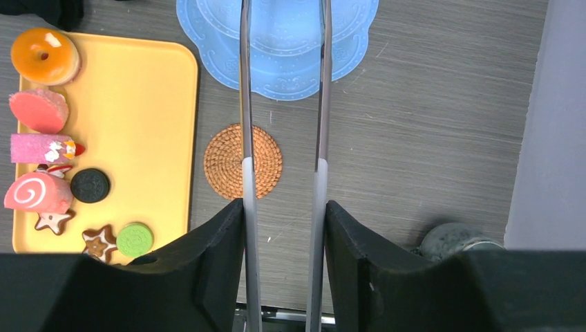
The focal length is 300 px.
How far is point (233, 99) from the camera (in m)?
0.410
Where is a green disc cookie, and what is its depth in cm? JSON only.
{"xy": [135, 235], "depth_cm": 39.5}
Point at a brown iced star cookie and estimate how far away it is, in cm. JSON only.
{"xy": [100, 238], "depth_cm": 39.0}
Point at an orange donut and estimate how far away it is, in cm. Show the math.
Pixel: (45, 58)
Edge pixels: (38, 82), (53, 31)
Size in pixels = √((53 − 38)² + (82 − 31)²) = 53 px
Physical size ≈ 6.5 cm
Depth = focal length × physical size / size in pixels = 300 × 6.5 / 53 = 36.8 cm
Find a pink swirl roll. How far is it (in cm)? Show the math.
Pixel: (39, 191)
Edge pixels: (37, 212), (39, 172)
Size in pixels = √((39 − 37)² + (212 − 172)²) = 40 px
Physical size ≈ 4.8 cm
Depth = focal length × physical size / size in pixels = 300 × 4.8 / 40 = 36.0 cm
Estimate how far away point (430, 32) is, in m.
0.427
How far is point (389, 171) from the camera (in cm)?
43.1
